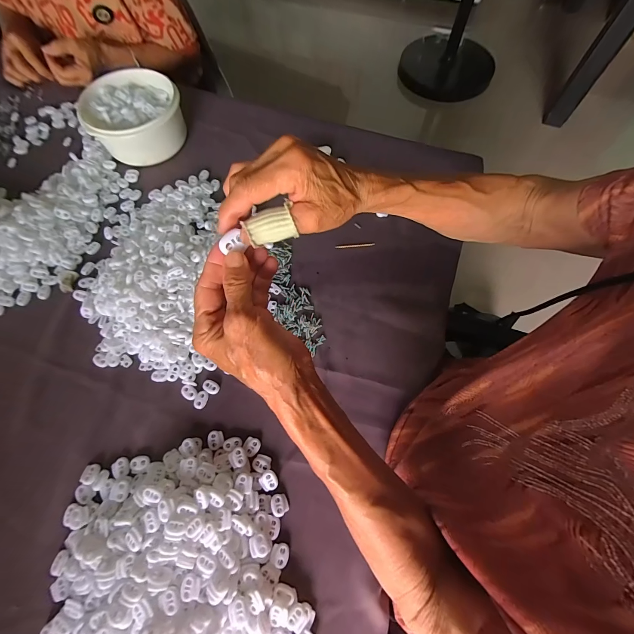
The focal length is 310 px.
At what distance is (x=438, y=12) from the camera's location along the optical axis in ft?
5.06

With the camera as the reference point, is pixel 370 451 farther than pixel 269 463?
No

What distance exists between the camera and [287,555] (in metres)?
0.33

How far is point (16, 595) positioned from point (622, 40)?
192.3 centimetres

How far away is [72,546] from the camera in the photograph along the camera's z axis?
327 mm

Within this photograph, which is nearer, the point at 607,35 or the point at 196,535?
the point at 196,535

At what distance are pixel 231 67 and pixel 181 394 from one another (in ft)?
7.72

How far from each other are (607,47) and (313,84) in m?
1.52

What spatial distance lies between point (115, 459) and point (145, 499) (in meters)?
0.08

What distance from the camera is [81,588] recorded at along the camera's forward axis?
31.2cm

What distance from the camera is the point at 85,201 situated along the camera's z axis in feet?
1.65

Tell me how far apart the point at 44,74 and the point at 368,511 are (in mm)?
931

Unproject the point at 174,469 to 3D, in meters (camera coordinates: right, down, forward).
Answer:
(-0.166, 0.177, 0.361)

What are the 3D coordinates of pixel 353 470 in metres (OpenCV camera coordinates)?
(0.028, 0.118, 0.238)

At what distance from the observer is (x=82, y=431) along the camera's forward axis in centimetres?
38.6

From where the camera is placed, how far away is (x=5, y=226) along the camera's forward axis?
451mm

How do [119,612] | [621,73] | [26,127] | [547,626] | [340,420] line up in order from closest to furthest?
[547,626] < [340,420] < [119,612] < [26,127] < [621,73]

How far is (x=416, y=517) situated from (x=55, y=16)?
1049 millimetres

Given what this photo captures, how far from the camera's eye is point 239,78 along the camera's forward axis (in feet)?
6.62

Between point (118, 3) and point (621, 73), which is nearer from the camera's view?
point (118, 3)

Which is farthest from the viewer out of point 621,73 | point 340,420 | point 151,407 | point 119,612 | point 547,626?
point 621,73

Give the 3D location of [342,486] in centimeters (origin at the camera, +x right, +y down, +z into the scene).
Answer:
(1.9, 12.7, 23.2)

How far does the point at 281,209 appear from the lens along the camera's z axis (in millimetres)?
224
